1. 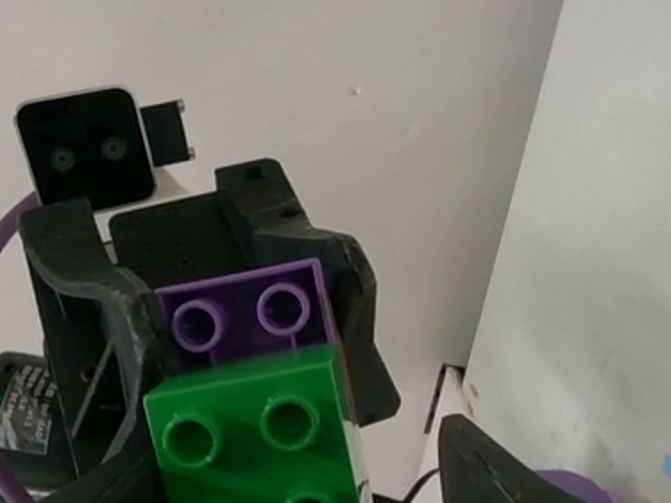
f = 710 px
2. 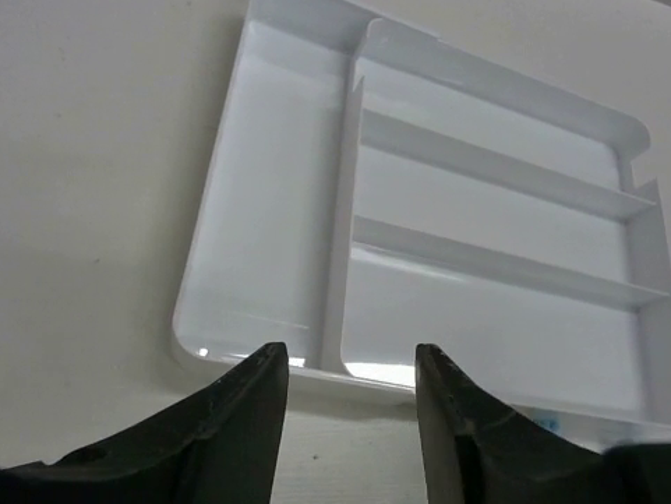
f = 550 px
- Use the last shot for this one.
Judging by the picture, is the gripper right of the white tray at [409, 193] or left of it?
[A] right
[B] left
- B
